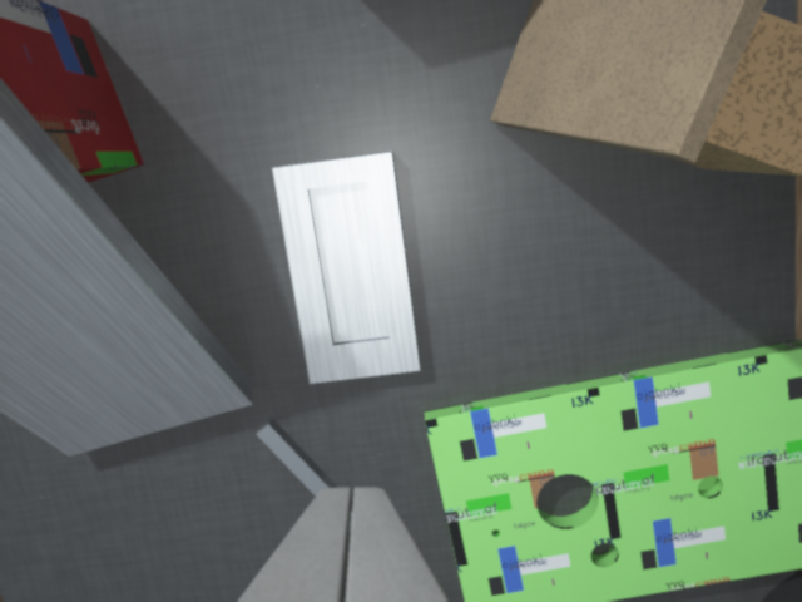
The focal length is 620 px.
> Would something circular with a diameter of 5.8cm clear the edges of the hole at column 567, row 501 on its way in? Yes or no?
no
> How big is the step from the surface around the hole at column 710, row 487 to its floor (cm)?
about 0.8cm
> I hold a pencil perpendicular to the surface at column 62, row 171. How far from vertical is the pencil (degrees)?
about 90 degrees
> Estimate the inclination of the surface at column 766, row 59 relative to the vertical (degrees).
about 90 degrees
